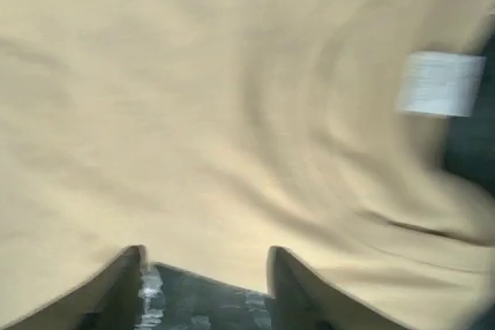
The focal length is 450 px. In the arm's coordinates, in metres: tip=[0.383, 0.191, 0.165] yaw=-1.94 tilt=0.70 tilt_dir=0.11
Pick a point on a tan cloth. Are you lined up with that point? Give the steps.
Tan cloth: at (169, 83)
Spot straight below the gripper: (295, 169)
Gap right in the picture ≈ -0.085 m
Gap up in the picture ≈ 0.053 m
Picture right, in the arm's axes = (cos(yaw), sin(yaw)) = (cos(-1.94), sin(-1.94)) = (-0.361, -0.933)
Picture up, in the arm's axes = (-sin(yaw), cos(yaw)) = (0.933, -0.361)
Move = gap right × picture right + gap up × picture up = -0.085 × (-0.361, -0.933) + 0.053 × (0.933, -0.361) = (0.080, 0.060) m
New position = tip + move = (0.383, 0.191) + (0.080, 0.060) = (0.463, 0.251) m
Length of the move = √(0.080² + 0.060²) = 0.100 m
Lined up (within 0.02 m)? 0.100 ≥ 0.02, so no
